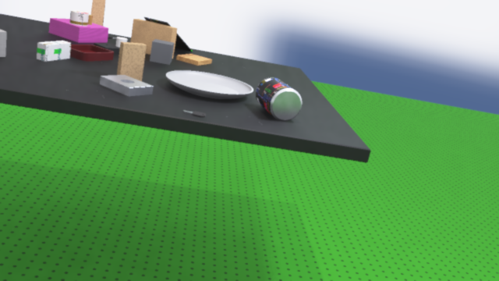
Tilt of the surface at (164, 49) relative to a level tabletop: 90 degrees
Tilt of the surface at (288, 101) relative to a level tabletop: 90 degrees
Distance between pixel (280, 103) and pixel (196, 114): 7.4 inches
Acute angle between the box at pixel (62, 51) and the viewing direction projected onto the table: 16 degrees
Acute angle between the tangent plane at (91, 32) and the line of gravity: 0 degrees
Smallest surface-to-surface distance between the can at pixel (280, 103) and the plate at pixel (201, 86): 1.0 inches
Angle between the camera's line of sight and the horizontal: 17 degrees
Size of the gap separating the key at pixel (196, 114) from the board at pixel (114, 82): 4.8 inches
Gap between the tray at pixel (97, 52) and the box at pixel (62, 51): 0.8 inches
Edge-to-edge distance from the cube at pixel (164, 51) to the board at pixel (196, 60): 1.9 inches
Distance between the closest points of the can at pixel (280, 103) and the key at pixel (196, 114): 5.7 inches
